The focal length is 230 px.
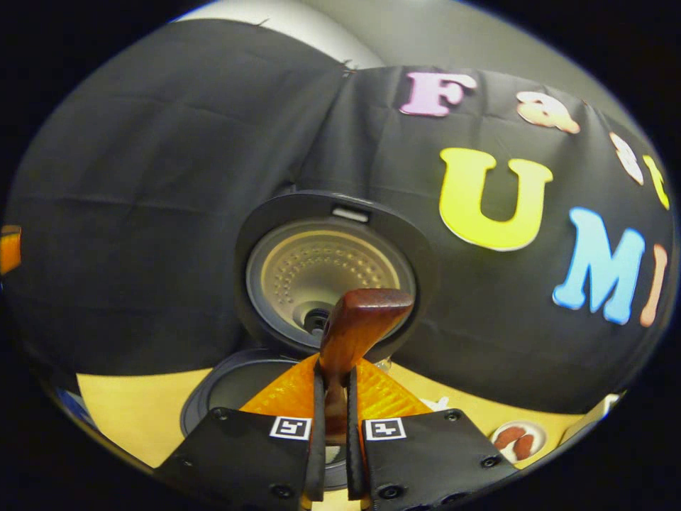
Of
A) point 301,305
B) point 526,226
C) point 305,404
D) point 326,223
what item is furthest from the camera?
point 526,226

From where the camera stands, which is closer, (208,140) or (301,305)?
(301,305)

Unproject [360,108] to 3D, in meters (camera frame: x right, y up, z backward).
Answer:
(0.091, 0.739, -0.808)

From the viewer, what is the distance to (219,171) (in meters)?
0.65

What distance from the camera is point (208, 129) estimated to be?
0.56 metres

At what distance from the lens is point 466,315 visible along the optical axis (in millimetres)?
584

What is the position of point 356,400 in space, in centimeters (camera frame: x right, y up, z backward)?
(0.7, -7.3, -8.2)

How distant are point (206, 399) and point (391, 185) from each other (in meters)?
0.79

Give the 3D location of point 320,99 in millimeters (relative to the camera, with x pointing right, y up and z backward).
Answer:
(-93, 843, -843)

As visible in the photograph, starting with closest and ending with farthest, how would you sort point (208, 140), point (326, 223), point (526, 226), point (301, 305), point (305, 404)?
1. point (305, 404)
2. point (326, 223)
3. point (301, 305)
4. point (526, 226)
5. point (208, 140)

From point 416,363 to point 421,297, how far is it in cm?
55.1

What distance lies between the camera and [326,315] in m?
0.28

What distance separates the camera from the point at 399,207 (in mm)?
708

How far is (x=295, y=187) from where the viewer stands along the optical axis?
913 millimetres

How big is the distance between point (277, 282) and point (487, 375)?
0.73 m

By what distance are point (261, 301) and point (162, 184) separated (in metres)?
0.59

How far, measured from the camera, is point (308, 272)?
0.27m

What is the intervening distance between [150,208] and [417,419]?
78.3 centimetres

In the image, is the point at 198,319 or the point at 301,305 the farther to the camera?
the point at 198,319

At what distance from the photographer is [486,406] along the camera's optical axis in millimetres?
391

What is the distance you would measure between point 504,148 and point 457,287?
560 mm

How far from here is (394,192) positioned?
721 mm

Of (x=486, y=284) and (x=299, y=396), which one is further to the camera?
(x=486, y=284)
